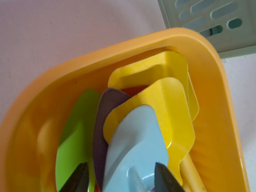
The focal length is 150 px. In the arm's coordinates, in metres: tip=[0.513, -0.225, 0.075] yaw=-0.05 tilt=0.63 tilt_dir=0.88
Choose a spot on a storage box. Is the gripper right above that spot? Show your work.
Storage box: pixel (182, 37)
Going straight down, the gripper lands at: (120, 172)
Gap right in the image ≈ 0.044 m
Gap up in the image ≈ 0.085 m
Image right, in the arm's axes = (cos(yaw), sin(yaw)) = (cos(-0.05), sin(-0.05)) = (0.999, -0.050)
Image up, in the arm's axes = (-sin(yaw), cos(yaw)) = (0.050, 0.999)
Move = gap right * image right + gap up * image up = 0.044 * (0.999, -0.050) + 0.085 * (0.050, 0.999) = (0.048, 0.083) m
New position = tip + move = (0.513, -0.225) + (0.048, 0.083) = (0.561, -0.142) m
Distance to move = sqrt(0.048^2 + 0.083^2) = 0.096 m
Lined up (within 0.02 m)? 0.096 >= 0.02, so no
